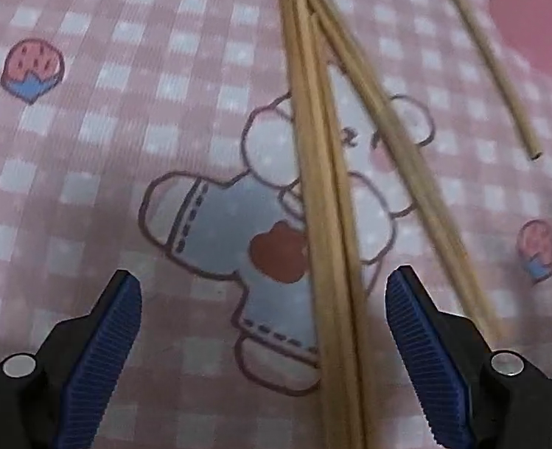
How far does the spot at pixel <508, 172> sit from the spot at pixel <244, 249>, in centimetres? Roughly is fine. 13 centimetres
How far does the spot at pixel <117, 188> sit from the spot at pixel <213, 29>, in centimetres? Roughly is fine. 8 centimetres
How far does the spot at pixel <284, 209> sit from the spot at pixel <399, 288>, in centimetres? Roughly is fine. 6 centimetres
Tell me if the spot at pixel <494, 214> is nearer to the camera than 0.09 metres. No
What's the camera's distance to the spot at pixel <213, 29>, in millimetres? 182 millimetres
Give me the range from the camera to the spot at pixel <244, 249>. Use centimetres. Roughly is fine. 15 centimetres
